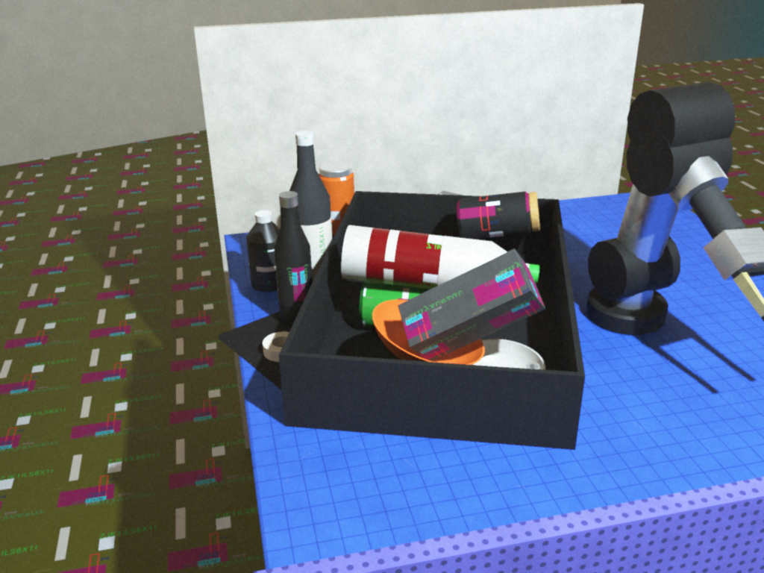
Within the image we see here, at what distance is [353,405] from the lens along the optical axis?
3.488ft

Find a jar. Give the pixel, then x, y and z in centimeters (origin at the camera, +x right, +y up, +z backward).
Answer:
(498, 215), at (21.2, 13.0, -142.1)

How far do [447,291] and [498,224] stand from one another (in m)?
0.37

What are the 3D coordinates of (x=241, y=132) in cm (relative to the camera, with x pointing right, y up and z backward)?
(-32.2, 35.3, -178.7)

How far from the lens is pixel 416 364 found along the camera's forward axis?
1.02 m

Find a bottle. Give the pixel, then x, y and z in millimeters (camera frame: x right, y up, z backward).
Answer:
[292, 260], at (-146, 43, -1270)

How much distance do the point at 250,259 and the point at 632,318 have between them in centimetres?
67.7

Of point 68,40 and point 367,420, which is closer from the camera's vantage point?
point 367,420

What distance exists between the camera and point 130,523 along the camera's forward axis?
1.96 metres

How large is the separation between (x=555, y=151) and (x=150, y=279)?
1.81m

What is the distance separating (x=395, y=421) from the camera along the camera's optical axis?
1.07m

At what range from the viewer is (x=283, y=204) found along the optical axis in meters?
1.24

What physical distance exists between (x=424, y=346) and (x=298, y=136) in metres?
0.43

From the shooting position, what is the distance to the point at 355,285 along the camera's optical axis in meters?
1.46

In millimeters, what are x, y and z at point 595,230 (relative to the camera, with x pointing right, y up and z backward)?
(456, 119, -1667)

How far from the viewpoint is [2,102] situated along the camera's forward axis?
4.22 metres

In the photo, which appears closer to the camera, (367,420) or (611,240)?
(367,420)

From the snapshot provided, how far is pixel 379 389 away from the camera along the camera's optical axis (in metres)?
1.04

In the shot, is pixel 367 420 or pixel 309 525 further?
pixel 367 420
